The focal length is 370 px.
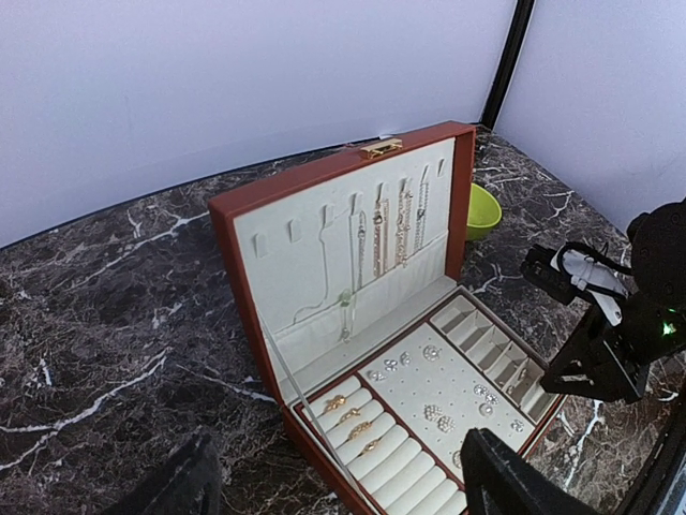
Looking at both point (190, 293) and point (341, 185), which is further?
point (190, 293)

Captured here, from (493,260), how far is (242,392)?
1.259 ft

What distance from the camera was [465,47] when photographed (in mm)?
692

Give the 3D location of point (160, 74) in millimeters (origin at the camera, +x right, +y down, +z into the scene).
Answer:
(-245, -259, 434)

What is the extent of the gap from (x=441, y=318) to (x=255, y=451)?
8.52 inches

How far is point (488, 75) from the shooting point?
31.08 inches

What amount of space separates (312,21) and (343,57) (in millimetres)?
95

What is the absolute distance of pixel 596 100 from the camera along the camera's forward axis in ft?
2.038

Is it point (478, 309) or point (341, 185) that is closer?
point (341, 185)

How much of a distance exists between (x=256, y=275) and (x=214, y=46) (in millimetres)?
403

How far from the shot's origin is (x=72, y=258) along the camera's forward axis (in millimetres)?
421

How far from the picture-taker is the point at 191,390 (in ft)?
1.081

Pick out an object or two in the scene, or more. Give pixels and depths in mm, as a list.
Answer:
- green bowl (482, 209): 535 mm

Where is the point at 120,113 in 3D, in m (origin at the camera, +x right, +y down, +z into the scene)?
(-0.305, -0.208, 0.437)

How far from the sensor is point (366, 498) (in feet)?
0.748

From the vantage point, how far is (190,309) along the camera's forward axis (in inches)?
15.51

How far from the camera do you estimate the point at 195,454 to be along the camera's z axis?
0.258 ft

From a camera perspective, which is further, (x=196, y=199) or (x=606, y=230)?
(x=606, y=230)
